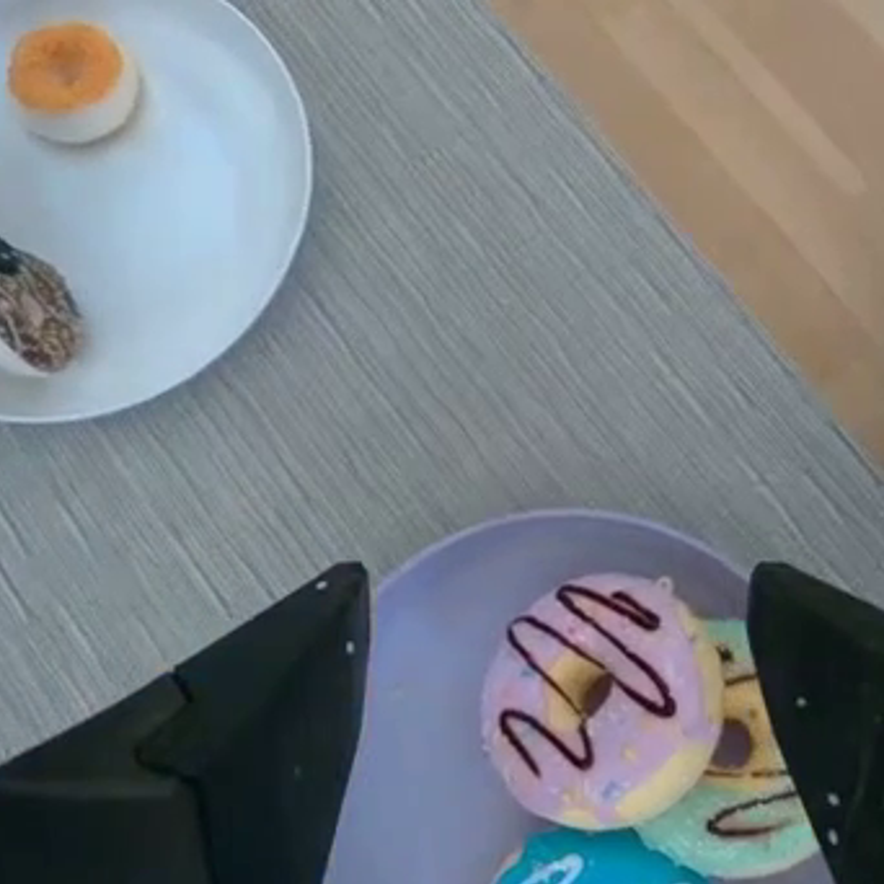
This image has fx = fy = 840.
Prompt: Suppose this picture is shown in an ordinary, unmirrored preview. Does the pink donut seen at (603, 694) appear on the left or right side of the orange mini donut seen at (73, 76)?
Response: Right

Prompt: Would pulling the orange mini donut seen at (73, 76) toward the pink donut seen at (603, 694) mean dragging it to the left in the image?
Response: No

